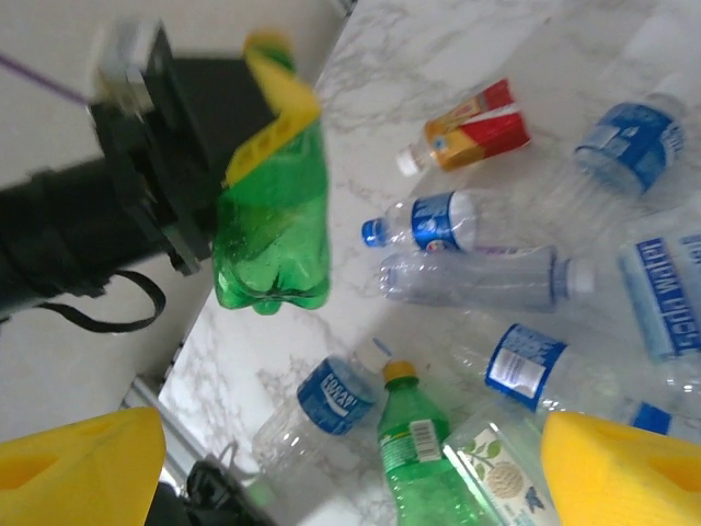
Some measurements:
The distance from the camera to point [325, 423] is 0.388 metres.
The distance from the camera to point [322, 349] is 0.485 metres.
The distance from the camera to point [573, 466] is 0.081 metres.
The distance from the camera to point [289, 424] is 0.468 metres.
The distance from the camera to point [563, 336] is 0.352 metres.
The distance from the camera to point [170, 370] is 0.646 metres.
